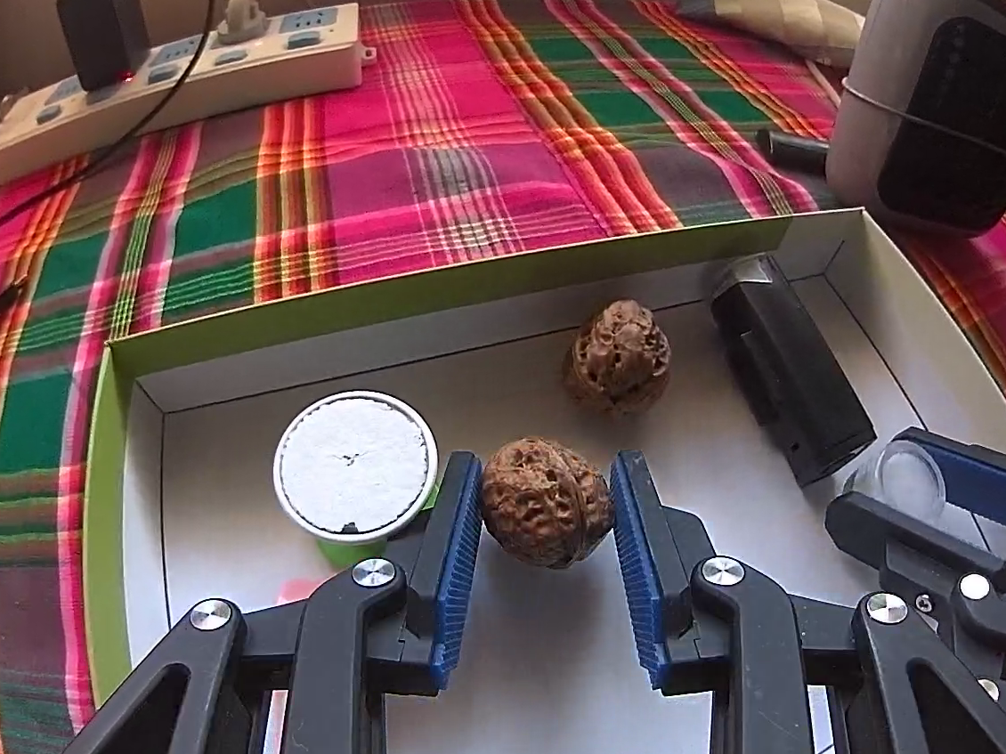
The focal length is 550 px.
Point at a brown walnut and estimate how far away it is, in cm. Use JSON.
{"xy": [546, 507], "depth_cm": 10.3}
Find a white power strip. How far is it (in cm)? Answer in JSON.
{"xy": [309, 53], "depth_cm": 23.2}
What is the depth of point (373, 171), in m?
0.207
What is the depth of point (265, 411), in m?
0.137
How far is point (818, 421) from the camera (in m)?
0.127
